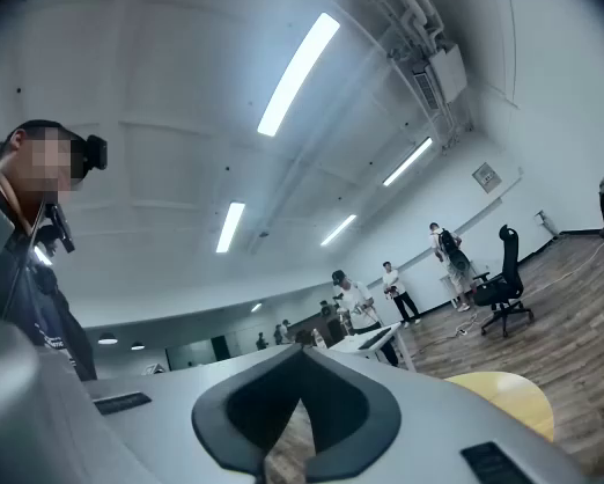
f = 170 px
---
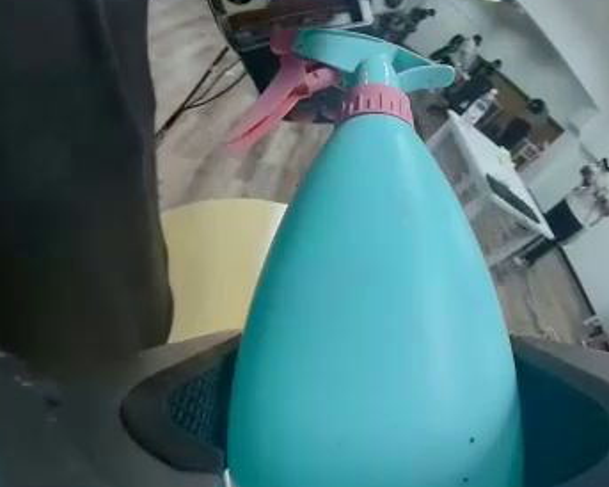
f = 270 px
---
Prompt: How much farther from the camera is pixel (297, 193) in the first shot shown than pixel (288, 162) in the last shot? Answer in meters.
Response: 1.80 m

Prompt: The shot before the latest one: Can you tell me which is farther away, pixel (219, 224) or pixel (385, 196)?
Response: pixel (385, 196)

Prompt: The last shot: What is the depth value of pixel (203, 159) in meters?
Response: 1.53 m

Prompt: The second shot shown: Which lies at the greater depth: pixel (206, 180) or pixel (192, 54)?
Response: pixel (192, 54)

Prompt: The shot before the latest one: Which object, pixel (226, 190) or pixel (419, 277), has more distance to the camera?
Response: pixel (419, 277)

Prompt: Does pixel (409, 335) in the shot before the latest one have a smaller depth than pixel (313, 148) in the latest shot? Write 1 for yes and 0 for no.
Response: 0

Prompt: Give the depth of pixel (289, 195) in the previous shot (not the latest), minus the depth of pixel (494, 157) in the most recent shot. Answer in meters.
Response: 1.99 m

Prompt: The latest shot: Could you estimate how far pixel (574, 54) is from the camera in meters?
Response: 2.04 m

